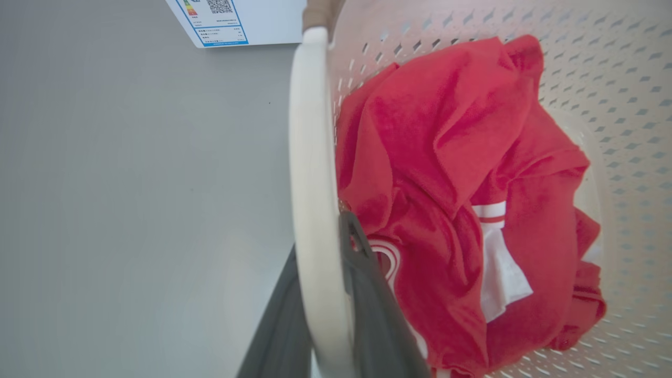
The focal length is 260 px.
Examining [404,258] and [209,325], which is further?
[209,325]

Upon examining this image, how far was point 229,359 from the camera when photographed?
207 mm

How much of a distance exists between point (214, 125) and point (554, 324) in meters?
0.276

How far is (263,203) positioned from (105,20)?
22.5 cm

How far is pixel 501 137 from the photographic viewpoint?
0.455 feet

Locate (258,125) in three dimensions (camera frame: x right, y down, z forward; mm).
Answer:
(-69, -65, 230)

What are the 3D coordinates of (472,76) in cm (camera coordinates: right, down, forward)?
(7.4, -6.6, 13.7)

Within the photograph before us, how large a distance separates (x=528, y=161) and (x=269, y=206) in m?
0.187

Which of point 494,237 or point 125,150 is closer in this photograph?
point 494,237

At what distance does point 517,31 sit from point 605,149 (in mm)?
131

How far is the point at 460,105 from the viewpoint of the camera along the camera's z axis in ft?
0.448

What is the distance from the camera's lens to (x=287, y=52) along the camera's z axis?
240 millimetres

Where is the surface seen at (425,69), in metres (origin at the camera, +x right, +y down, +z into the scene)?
(0.050, -0.072, 0.141)

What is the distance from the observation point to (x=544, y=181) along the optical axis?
0.145m

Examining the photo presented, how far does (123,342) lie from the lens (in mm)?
198

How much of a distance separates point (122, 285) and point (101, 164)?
10.3cm

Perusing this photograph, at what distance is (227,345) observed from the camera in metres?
0.207

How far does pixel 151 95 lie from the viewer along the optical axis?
0.221m

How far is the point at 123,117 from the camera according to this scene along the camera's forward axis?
0.709 feet

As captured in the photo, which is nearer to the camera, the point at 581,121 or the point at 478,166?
the point at 478,166

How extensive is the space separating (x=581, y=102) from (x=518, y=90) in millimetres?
110
